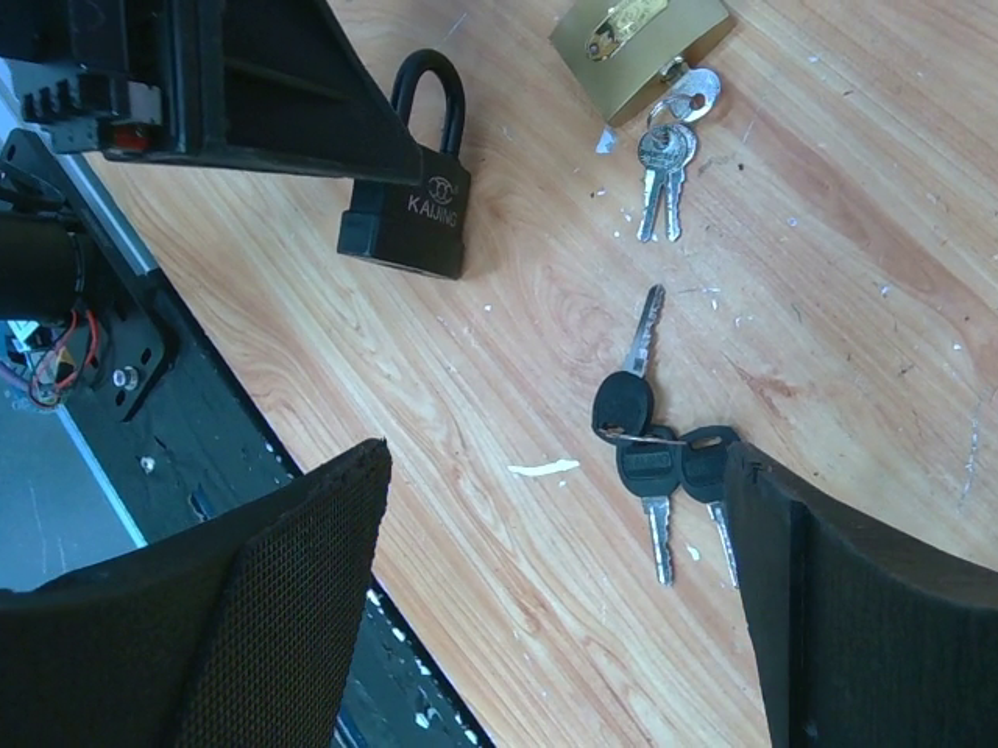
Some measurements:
**Looking at this frame, how far are the fingertips from the key located at (x=704, y=451)? Measure in cm.**
Something like 11.3 centimetres.

**distance gripper fingertips→the rectangular brass padlock located at (x=621, y=39)? Measure in cm.**
Close to 17.1 centimetres.

**Range to the black padlock located at (x=399, y=232)? Measure in cm.**
25.4 centimetres from the camera.

**What's the horizontal offset of the black padlock located at (x=399, y=232) from the tool tip in this view? Measure in cm.**
Roughly 6.5 centimetres left.

